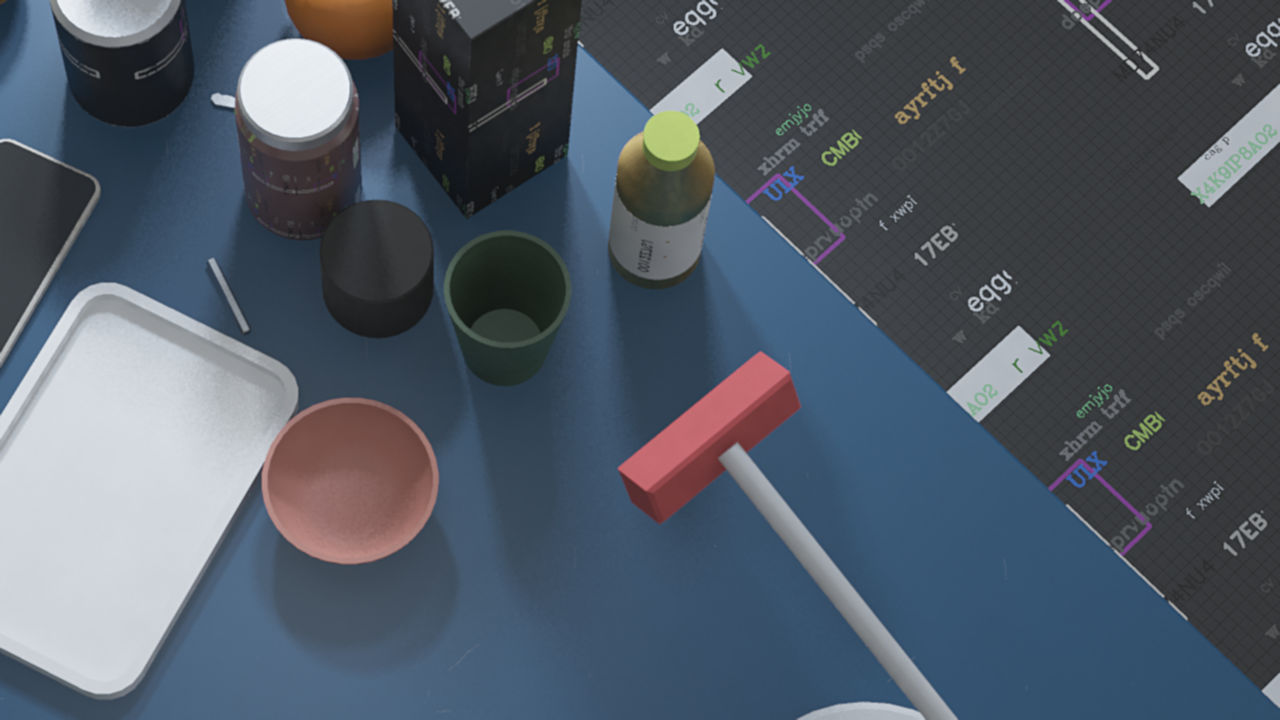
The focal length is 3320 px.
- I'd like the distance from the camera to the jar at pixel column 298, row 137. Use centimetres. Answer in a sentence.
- The jar at pixel column 298, row 137 lies at roughly 179 centimeters from the camera.
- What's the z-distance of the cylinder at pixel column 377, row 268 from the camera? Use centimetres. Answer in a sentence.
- The depth of the cylinder at pixel column 377, row 268 is 185 centimeters.
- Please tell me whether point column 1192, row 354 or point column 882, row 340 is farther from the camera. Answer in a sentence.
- Comparing point column 1192, row 354 with point column 882, row 340, the object at greater depth is point column 1192, row 354.
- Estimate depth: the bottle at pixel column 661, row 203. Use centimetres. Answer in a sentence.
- Measured from the camera, the bottle at pixel column 661, row 203 is 181 centimeters away.
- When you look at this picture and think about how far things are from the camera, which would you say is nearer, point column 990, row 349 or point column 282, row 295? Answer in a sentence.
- Comparing point column 990, row 349 and point column 282, row 295, the smaller distance from the camera belongs to point column 282, row 295.
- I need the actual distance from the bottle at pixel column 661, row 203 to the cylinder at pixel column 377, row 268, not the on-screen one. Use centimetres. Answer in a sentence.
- Measured point to point, the bottle at pixel column 661, row 203 and the cylinder at pixel column 377, row 268 are 17 centimeters apart.
